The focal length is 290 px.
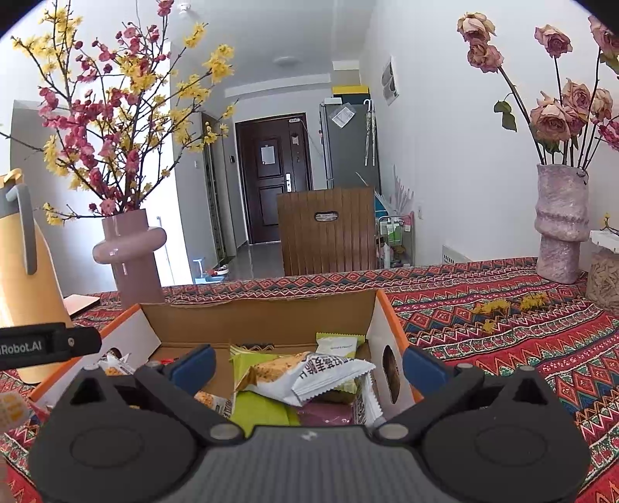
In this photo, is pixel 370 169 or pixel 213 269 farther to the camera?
pixel 213 269

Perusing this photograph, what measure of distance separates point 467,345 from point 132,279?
0.53 m

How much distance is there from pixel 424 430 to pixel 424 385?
0.05 m

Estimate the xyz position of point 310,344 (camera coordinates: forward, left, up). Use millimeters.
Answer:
(347, 0, -81)

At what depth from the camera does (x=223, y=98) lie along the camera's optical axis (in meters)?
3.65

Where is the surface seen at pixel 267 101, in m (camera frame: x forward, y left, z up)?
(3.849, 0.669, 2.763)

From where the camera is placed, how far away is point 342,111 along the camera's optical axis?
102.59 inches

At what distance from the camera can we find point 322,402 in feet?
0.67

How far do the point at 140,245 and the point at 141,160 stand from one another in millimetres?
142

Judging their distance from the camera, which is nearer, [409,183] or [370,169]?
[409,183]

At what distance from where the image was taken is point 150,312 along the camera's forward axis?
0.35m

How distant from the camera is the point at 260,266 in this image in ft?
11.47

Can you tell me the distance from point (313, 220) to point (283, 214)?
12.4cm

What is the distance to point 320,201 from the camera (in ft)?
3.65

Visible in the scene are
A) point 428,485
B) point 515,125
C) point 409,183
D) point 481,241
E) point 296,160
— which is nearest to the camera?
point 428,485

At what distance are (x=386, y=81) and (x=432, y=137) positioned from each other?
951 millimetres

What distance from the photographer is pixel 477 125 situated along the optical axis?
86.6 cm

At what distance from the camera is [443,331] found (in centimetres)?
34.6

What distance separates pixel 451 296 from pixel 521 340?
0.17 m

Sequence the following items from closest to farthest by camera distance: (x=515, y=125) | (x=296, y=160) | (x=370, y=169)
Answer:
(x=515, y=125) → (x=370, y=169) → (x=296, y=160)

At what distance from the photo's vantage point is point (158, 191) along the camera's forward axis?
2.46m

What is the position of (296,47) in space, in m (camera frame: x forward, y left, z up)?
(2.543, 0.157, 2.701)

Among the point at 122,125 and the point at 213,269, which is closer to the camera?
the point at 122,125
